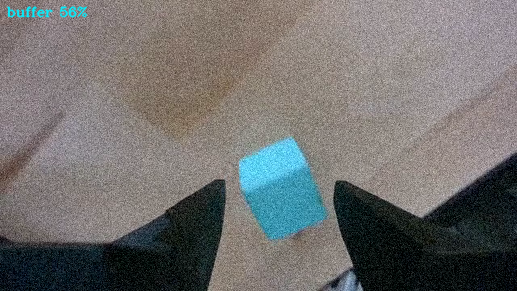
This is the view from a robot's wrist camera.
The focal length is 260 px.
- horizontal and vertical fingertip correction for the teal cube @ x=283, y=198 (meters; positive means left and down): [+0.000, +0.003]
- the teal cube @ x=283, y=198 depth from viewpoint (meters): 0.112
